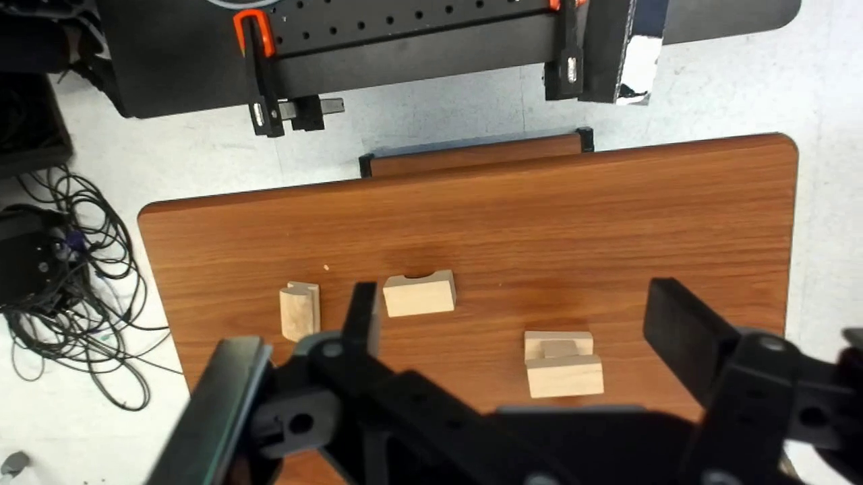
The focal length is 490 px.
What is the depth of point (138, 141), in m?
1.319
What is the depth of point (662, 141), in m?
1.137
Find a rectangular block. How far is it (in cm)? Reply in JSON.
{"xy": [414, 295], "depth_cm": 44.1}
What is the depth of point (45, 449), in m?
1.710
